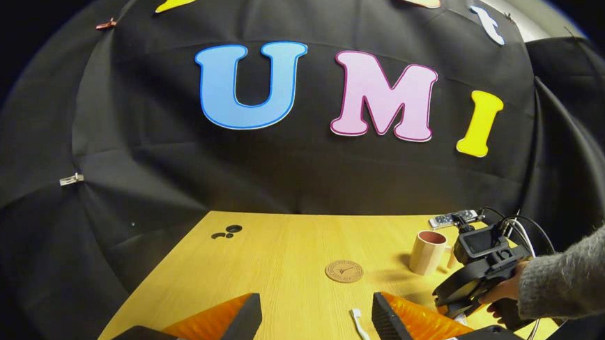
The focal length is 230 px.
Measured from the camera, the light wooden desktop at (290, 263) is 50.0cm away.
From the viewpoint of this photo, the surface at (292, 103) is 62.6cm away.
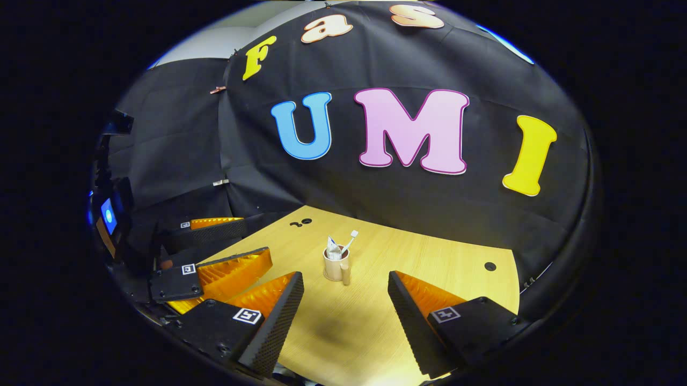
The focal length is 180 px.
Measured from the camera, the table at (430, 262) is 39.5cm away.
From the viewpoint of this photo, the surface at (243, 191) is 74.2cm away.
